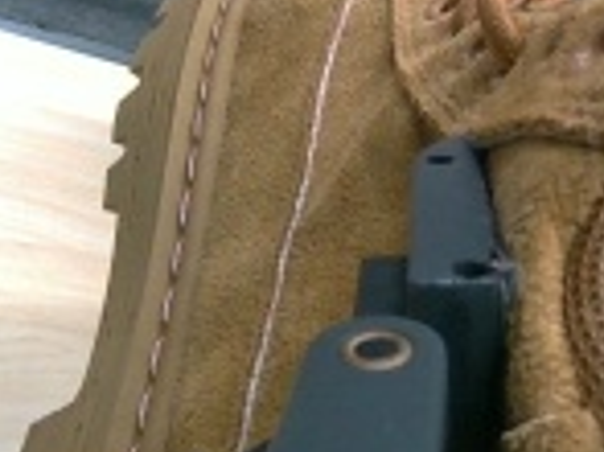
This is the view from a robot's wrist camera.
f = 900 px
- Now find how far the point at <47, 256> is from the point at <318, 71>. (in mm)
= 266
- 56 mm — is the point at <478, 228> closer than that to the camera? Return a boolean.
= False
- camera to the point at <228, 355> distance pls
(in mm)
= 137
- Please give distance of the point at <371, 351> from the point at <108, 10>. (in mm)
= 1537
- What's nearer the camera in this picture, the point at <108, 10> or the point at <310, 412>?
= point at <310, 412>
